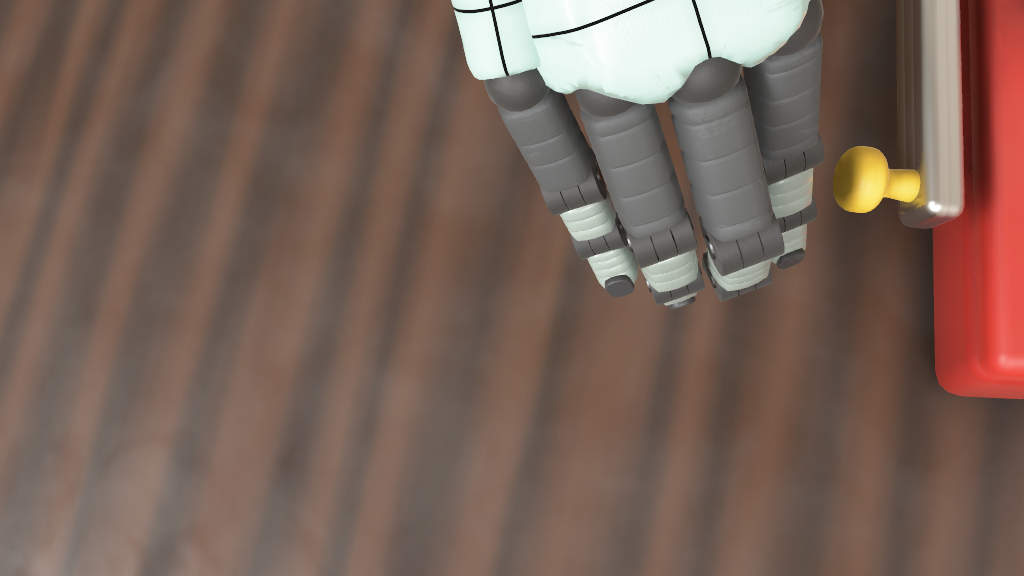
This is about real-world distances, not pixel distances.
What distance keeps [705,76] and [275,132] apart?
0.23m

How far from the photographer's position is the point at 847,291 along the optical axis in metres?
0.34

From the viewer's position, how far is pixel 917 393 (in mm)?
331

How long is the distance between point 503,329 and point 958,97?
6.64 inches

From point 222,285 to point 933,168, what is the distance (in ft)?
0.84

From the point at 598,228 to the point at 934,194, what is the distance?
3.61 inches

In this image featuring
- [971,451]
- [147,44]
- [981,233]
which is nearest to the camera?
[981,233]

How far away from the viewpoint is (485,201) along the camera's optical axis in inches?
14.57

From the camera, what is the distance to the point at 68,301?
0.39m

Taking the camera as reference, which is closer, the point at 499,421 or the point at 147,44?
the point at 499,421

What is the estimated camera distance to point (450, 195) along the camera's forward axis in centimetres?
37.3

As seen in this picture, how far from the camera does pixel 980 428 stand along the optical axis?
0.33 metres

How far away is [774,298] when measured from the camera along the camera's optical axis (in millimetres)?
345

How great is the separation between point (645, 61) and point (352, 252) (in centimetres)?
19.5

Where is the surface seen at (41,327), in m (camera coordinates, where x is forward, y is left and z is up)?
(0.390, 0.187, -0.016)

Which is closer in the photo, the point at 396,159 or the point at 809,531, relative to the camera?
the point at 809,531

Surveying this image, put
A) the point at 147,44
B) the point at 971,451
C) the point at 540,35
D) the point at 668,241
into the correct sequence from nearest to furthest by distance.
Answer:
the point at 540,35
the point at 668,241
the point at 971,451
the point at 147,44

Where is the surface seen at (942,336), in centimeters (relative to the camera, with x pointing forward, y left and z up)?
(31.6, -13.9, -1.6)

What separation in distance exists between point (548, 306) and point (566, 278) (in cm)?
1.2

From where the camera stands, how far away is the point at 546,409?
351 millimetres

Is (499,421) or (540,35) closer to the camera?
(540,35)

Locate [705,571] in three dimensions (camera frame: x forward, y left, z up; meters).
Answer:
(0.331, -0.065, -0.096)

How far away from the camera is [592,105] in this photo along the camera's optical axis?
214mm
